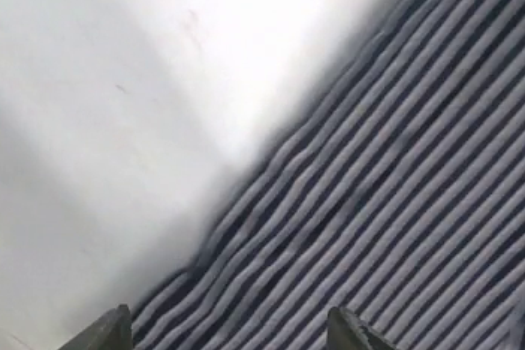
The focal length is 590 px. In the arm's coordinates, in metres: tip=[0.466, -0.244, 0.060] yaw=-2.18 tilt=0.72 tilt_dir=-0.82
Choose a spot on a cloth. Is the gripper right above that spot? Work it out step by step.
Cloth: pixel (489, 189)
Where the gripper would land: (204, 283)
Offset right in the picture: about 0.102 m
Offset up in the picture: about 0.029 m
Picture right, in the arm's axes = (cos(yaw), sin(yaw)) = (cos(-2.18), sin(-2.18)) = (-0.572, -0.820)
Picture up, in the arm's axes = (-sin(yaw), cos(yaw)) = (0.820, -0.572)
Move = offset right * picture right + offset up * picture up = 0.102 * (-0.572, -0.820) + 0.029 * (0.820, -0.572) = (-0.035, -0.100) m
Target = tip + move = (0.466, -0.244) + (-0.035, -0.100) = (0.431, -0.344) m
Length of the move = sqrt((-0.035)^2 + (-0.100)^2) = 0.106 m
Lined up (within 0.02 m)? 0.106 >= 0.02, so no
